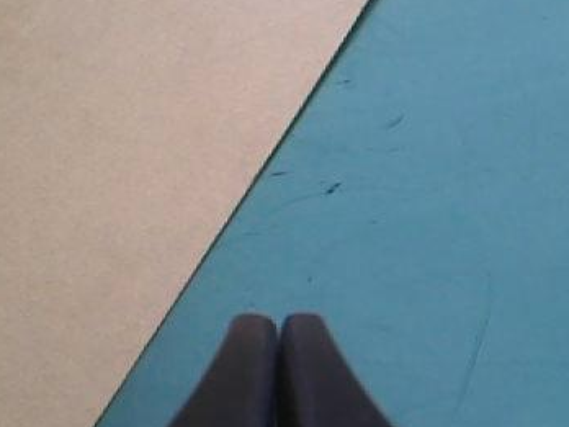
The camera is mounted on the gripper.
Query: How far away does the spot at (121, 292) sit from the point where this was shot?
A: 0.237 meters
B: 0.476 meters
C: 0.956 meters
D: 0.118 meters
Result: A
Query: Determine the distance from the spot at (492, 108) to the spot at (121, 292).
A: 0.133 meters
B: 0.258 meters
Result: A
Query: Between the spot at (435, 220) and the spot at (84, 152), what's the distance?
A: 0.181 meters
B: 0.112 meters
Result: B
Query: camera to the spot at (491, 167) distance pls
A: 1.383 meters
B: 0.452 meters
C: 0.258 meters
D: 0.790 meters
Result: C
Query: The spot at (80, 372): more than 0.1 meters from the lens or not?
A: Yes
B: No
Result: A
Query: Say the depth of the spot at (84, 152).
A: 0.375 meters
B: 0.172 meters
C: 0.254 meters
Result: C
